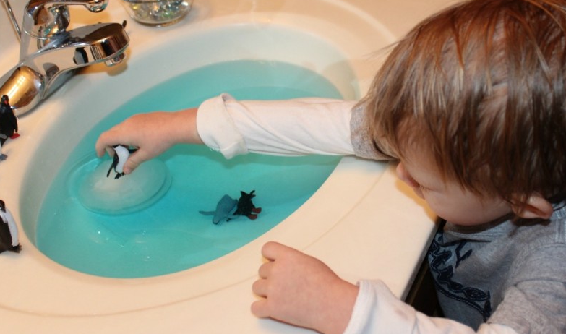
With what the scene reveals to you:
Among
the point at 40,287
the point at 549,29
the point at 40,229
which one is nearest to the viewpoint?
the point at 549,29

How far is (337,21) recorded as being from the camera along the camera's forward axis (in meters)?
0.85

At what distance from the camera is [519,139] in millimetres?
486

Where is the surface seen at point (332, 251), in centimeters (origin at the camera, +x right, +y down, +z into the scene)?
(5, 8, 57)

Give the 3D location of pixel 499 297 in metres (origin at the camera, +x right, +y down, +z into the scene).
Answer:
(0.24, 0.14, 0.68)

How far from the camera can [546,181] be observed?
518 mm

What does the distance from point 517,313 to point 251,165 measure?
41 centimetres

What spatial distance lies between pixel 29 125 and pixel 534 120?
1.89 ft

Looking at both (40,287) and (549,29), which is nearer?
(549,29)

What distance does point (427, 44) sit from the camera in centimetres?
52

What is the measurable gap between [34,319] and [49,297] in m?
0.03

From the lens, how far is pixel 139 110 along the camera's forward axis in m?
0.86

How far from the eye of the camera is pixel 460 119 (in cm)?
49

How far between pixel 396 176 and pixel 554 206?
152 millimetres

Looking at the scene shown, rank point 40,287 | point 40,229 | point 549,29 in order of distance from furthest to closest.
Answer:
point 40,229 → point 40,287 → point 549,29

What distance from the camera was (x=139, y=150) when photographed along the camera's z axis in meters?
0.75

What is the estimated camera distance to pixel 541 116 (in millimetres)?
477

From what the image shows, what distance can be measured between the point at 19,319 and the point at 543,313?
17.8 inches

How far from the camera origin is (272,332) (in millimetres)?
511

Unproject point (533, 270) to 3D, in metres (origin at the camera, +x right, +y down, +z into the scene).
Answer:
(0.22, 0.09, 0.56)

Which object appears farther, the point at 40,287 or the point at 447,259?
the point at 447,259

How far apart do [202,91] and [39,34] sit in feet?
0.80
